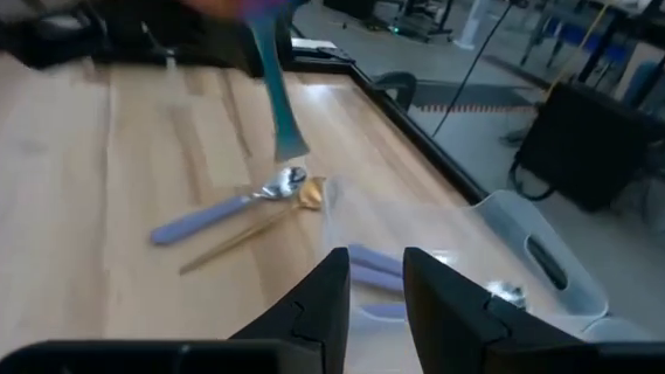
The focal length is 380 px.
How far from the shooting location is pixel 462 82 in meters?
3.431

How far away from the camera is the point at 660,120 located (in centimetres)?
187.5

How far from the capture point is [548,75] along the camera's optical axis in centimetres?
391.2

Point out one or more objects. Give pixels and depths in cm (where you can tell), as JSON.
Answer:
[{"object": "pale blue handle", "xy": [213, 217], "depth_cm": 34.2}, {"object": "teal handle", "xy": [279, 101]}]

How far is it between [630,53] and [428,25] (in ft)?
6.672

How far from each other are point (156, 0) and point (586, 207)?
8.026 ft

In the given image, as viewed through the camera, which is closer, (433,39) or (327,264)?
(327,264)

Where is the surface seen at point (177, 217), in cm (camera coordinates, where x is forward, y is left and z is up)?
(34.1, 13.8, -2.8)

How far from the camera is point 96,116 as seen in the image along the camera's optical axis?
0.440m

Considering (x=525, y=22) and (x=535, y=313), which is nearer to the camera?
(x=535, y=313)

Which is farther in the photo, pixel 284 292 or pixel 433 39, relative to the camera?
pixel 433 39

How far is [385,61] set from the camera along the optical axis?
134.98 inches

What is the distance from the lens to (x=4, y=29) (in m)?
0.149

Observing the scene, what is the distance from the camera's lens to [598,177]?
1.976 m

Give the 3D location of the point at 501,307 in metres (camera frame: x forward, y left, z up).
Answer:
(0.068, -0.031, -0.022)

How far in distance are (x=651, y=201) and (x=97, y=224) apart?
290.4 cm

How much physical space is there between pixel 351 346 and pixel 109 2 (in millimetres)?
248

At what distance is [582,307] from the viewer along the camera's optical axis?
0.936ft
